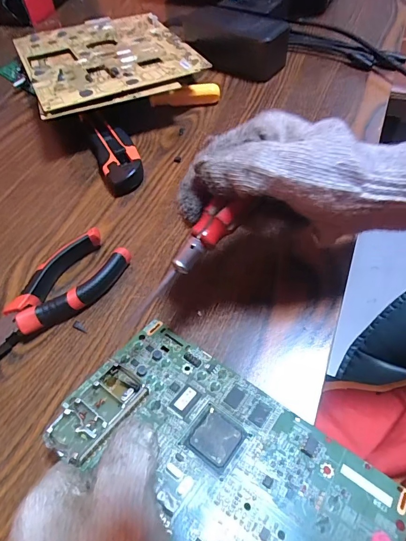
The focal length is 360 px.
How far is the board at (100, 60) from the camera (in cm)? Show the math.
Opposite edges: (37, 101), (208, 61)
Actual size ≈ 22.5 cm
Size in the image = sqrt((208 - 37)^2 + (101 - 61)^2) = 176 px
Depth = focal length * actual size / size in the image = 360 * 22.5 / 176 = 46.0 cm
